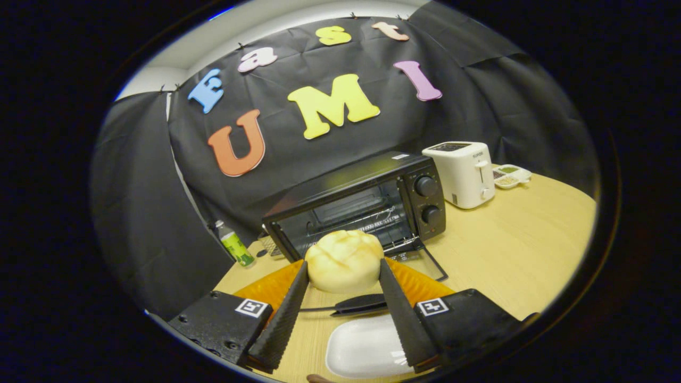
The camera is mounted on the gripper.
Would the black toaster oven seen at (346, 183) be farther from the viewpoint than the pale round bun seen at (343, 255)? yes
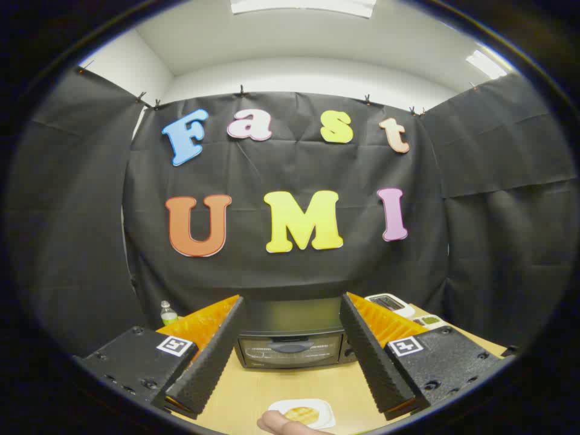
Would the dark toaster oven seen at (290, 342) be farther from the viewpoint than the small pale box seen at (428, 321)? no
